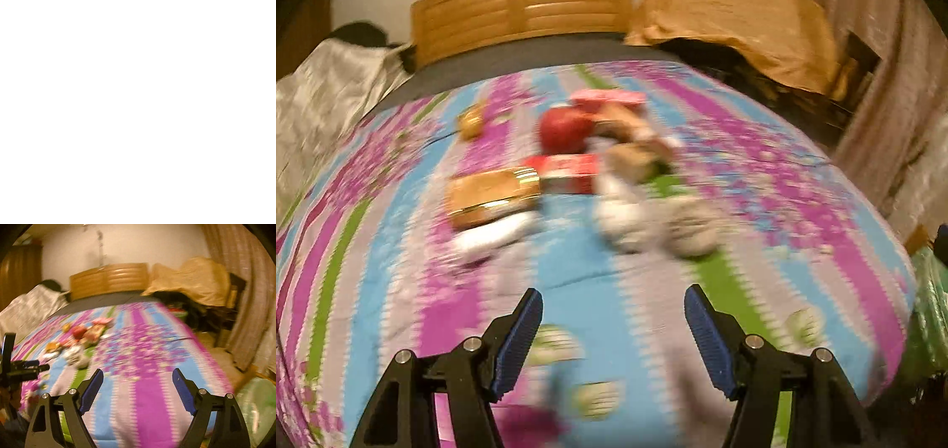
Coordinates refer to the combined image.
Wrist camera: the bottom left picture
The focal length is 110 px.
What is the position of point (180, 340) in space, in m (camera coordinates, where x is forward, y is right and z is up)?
(0.394, 0.170, 0.005)

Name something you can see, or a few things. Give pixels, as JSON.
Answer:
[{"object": "green bin", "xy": [255, 405]}]

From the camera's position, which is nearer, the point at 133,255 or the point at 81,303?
the point at 81,303

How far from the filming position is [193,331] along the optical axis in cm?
139.0

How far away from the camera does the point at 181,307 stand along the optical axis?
129.9 cm

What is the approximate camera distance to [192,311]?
4.224 ft

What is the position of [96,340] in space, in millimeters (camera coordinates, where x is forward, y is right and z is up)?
(401, -167, 4)

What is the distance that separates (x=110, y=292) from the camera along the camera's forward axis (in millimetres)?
1715

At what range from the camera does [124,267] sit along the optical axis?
153.6cm

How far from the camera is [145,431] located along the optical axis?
0.492 ft

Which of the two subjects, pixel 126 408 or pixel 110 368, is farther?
pixel 110 368

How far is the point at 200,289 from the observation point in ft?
3.628

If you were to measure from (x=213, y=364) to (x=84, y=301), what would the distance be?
5.537ft

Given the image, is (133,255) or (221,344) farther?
(133,255)

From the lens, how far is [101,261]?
145.4 centimetres

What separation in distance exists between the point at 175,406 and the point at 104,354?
0.277 metres

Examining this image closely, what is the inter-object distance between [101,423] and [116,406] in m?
0.053

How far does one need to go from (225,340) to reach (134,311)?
1.232 m
